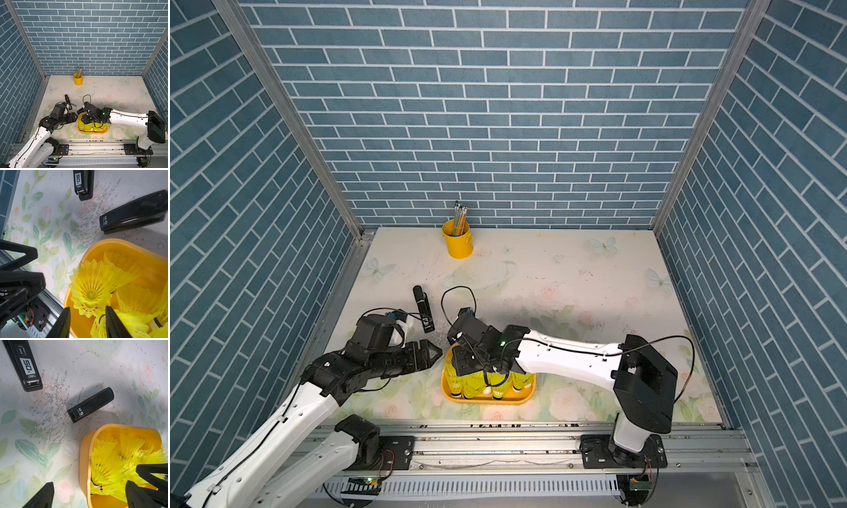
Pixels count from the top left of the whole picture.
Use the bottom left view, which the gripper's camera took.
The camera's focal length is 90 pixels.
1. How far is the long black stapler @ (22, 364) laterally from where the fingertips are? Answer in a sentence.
Compared with the fingertips, the long black stapler @ (22, 364) sits off to the side by 9.7 cm left.
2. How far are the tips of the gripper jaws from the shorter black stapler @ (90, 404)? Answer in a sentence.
The gap between the jaw tips and the shorter black stapler @ (90, 404) is about 13.2 cm.
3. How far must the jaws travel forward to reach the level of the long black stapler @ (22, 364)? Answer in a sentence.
Ignoring sideways offset, the long black stapler @ (22, 364) is ahead of the fingertips along the tool axis by 9.7 cm.
